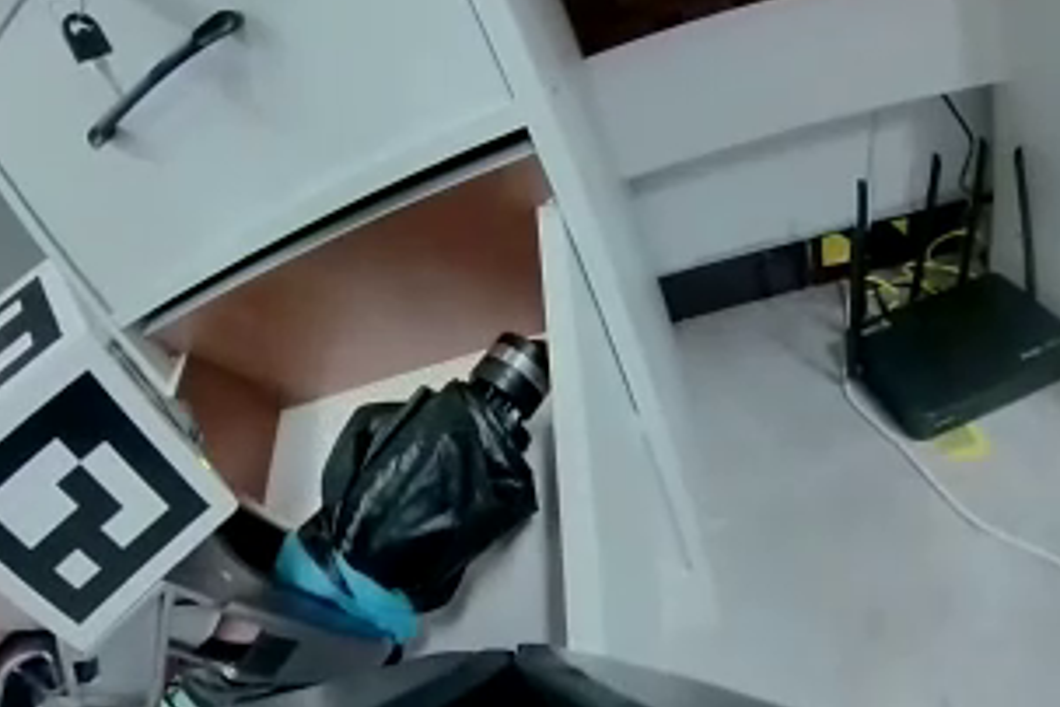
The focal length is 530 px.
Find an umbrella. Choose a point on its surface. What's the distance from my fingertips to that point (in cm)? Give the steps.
Where the fingertips would meet: pixel (486, 639), depth ~ 10.7 cm
Umbrella: pixel (418, 481), depth ~ 20.8 cm
Ahead = object depth - fingertip depth = 20.8 - 10.7 = 10.1 cm
Right of the fingertips ~ -3.4 cm
Down from the fingertips ~ -1.7 cm
Total distance = sqrt(ahead**2 + right**2 + down**2) = sqrt(10.1**2 + (-3.4)**2 + (-1.7)**2) = 10.8 cm
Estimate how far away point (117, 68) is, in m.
0.196
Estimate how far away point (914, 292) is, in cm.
60.5
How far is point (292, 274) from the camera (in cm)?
27.7
